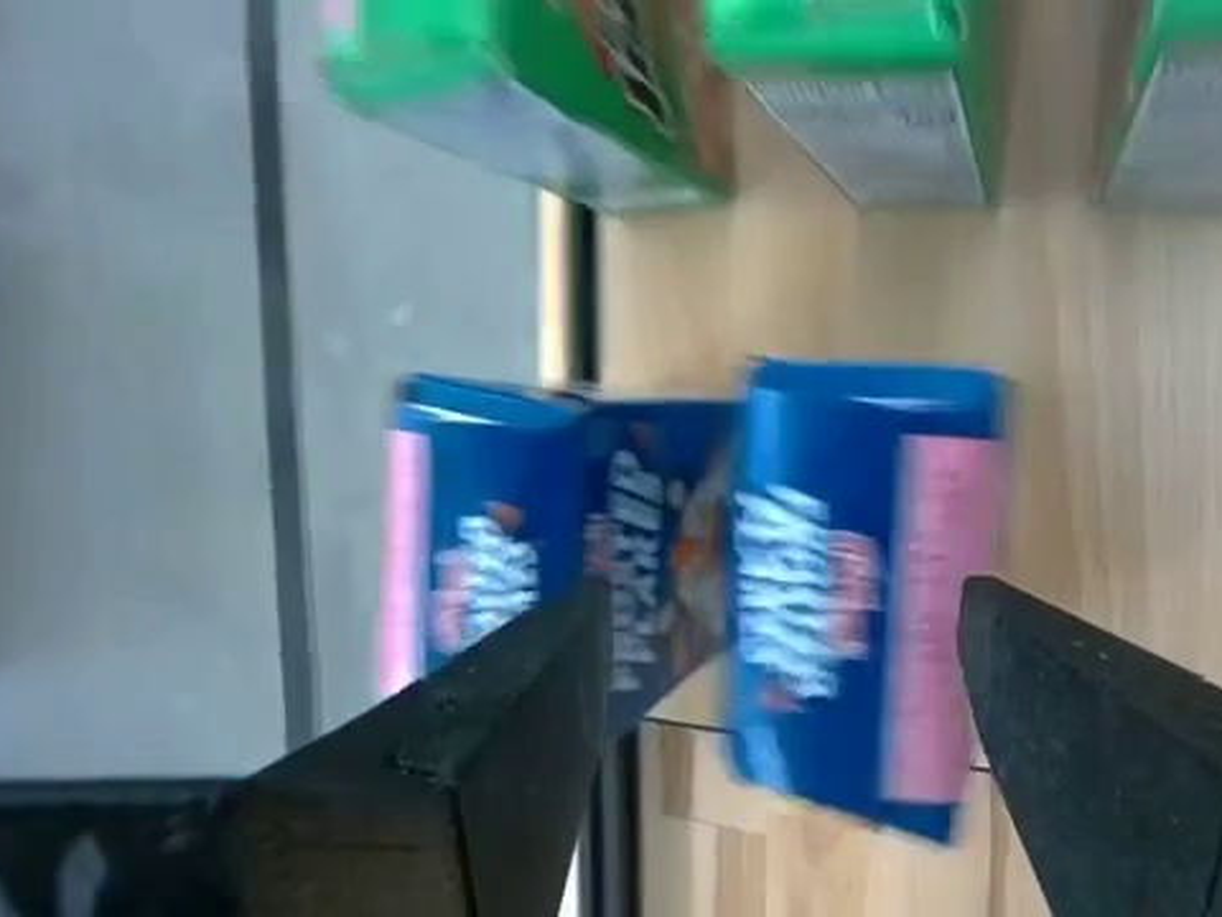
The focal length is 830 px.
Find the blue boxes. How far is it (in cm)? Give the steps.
Location: (871, 587)
Edge pixels: (836, 808), (883, 362)
Size in the image = sqrt((883 - 836)^2 + (808 - 362)^2) = 448 px
Physical size ≈ 6.9 cm
Distance = focal length * physical size / size in the image = 830 * 6.9 / 448 = 12.8 cm
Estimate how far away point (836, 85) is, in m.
0.14
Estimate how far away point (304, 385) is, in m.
1.53
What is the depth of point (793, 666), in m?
0.13
